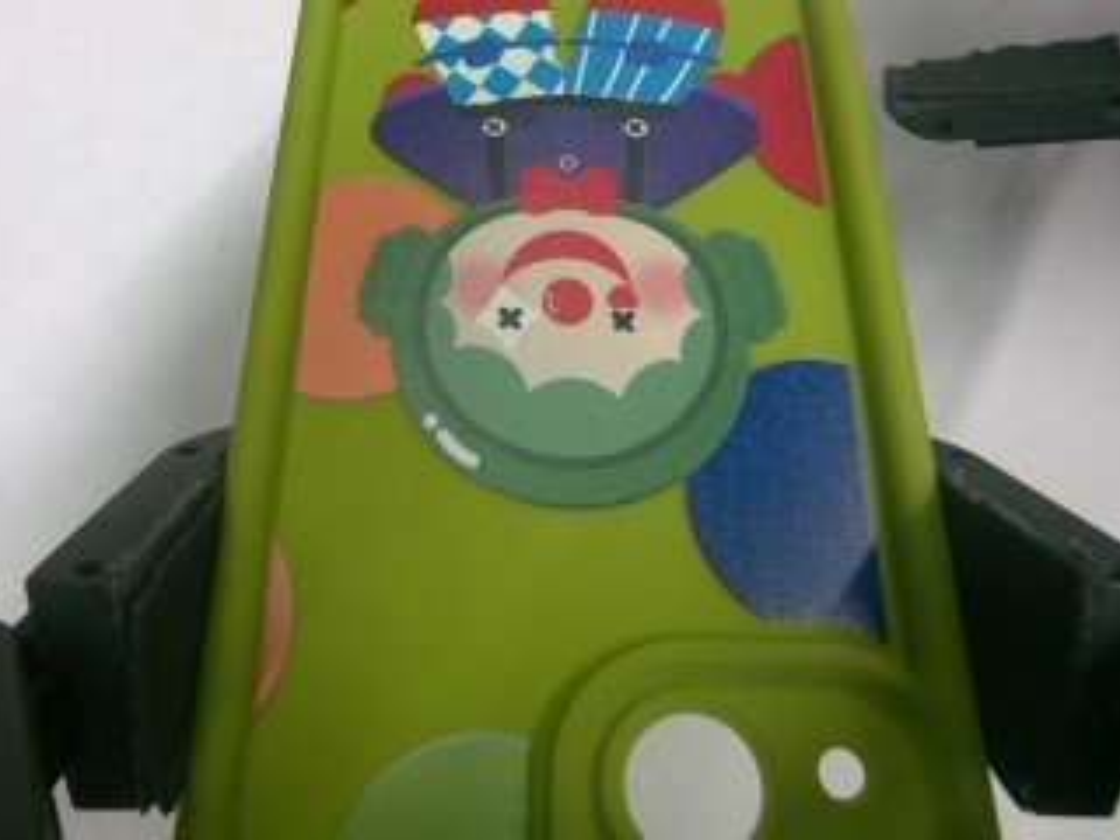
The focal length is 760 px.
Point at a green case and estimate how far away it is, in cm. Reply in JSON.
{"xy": [586, 617], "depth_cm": 7.0}
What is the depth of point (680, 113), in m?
0.090
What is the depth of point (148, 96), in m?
0.188
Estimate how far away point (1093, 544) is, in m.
0.061
